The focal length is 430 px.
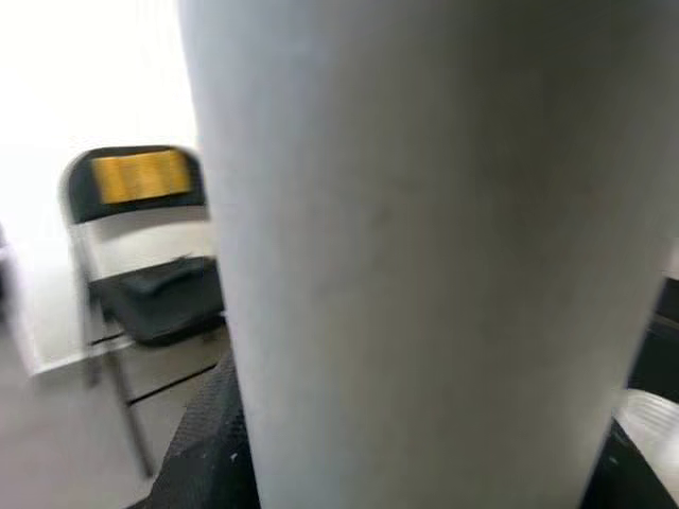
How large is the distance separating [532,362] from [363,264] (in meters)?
0.03

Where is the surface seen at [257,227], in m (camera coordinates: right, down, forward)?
(-0.011, -0.003, 0.056)

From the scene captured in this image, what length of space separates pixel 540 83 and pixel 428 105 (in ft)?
0.04

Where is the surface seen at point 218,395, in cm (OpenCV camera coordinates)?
(-2.0, 2.4, 7.1)

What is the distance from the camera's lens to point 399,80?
0.151 feet

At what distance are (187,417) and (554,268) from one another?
5.9cm

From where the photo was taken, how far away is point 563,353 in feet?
0.18

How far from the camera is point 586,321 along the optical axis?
54 millimetres

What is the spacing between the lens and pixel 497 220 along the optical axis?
0.05 meters

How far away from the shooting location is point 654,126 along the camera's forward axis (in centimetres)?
4.9

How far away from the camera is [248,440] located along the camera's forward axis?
0.218ft

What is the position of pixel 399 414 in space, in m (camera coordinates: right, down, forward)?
(0.008, 0.023, 0.059)

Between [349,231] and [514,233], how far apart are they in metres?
0.02

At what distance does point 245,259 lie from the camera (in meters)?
0.06

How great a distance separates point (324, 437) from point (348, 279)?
2.5 cm

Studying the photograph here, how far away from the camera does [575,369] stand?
56mm

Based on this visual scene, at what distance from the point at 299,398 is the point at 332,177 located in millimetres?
32

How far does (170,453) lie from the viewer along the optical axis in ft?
0.21
